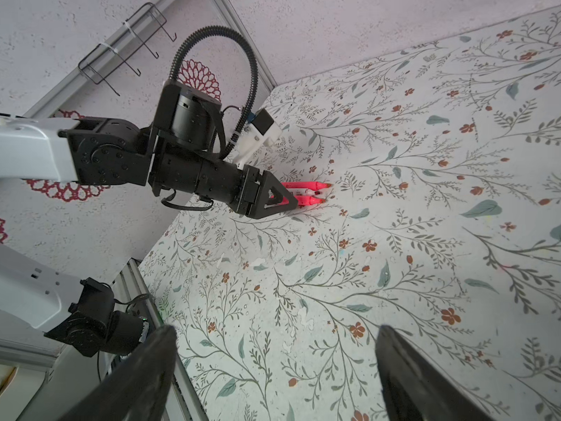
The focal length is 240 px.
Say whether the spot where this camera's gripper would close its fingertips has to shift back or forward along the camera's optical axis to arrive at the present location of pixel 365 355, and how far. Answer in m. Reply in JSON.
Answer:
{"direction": "forward", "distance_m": 0.149}

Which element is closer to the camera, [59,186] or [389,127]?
[389,127]

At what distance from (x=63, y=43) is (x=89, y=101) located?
0.387ft

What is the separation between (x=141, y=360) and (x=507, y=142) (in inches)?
15.43

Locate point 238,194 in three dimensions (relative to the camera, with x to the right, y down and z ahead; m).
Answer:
(-0.060, -0.021, 0.335)

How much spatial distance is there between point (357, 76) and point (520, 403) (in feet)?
1.861

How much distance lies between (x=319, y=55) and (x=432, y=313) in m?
0.688

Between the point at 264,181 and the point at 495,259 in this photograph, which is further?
the point at 264,181

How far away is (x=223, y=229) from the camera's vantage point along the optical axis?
51.5 cm

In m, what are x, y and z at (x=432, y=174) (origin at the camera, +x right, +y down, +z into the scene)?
(0.199, -0.044, 0.310)

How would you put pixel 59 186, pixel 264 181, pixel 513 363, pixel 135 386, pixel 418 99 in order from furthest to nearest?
1. pixel 59 186
2. pixel 418 99
3. pixel 264 181
4. pixel 513 363
5. pixel 135 386

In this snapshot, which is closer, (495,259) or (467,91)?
(495,259)

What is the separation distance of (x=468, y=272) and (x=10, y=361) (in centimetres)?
92.8

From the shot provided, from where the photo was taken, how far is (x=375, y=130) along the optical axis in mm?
417

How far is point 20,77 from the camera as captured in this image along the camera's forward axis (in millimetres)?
491

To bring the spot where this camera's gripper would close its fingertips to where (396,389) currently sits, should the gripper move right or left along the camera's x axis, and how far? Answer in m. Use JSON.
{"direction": "right", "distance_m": 0.042}

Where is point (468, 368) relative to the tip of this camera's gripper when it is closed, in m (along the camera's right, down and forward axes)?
(0.158, 0.074, 0.104)

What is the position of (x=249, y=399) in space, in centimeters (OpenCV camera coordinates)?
(-3.8, 21.1, 28.5)

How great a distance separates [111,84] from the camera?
59.0 centimetres

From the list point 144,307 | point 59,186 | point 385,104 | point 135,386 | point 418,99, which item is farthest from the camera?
point 59,186

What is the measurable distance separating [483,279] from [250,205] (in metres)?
0.264

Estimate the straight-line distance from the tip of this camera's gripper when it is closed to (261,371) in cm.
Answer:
24.4

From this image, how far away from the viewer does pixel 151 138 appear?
0.879ft

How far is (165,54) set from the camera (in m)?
0.652

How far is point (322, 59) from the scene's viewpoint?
0.687m

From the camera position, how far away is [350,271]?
0.987 feet

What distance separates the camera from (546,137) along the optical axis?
259mm
